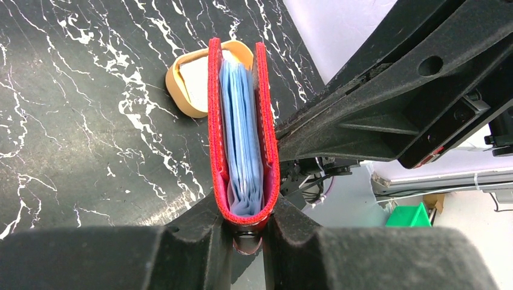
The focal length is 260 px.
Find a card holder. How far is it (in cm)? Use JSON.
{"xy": [242, 132], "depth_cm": 8.8}
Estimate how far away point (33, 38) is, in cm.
33.0
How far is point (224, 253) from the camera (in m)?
0.079
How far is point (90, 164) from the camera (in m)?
0.340
